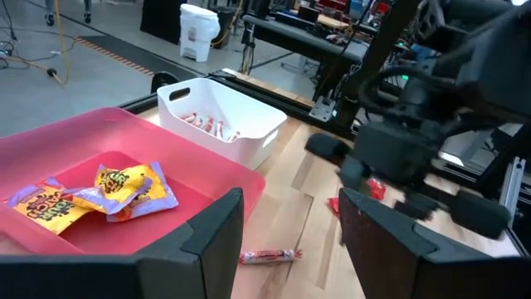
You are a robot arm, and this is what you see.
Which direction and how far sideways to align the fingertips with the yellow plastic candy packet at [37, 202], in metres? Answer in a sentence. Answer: Measured sideways from the fingers, the position of the yellow plastic candy packet at [37, 202] is 0.253 metres to the left.
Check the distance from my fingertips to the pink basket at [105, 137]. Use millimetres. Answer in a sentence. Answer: The pink basket at [105, 137] is located 370 millimetres from the end effector's fingertips.
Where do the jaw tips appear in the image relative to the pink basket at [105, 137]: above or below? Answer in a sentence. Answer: The jaw tips appear below the pink basket at [105, 137] in the image.
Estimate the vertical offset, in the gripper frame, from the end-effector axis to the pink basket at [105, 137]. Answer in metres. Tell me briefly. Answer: You'd move 0.056 metres down.
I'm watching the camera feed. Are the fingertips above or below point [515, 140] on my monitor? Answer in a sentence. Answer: In the photo, the fingertips are below point [515, 140].
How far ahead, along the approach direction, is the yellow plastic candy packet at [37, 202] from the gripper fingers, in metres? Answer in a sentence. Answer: Measured along the approach axis, the fingertips are short of the yellow plastic candy packet at [37, 202] by 0.148 metres.
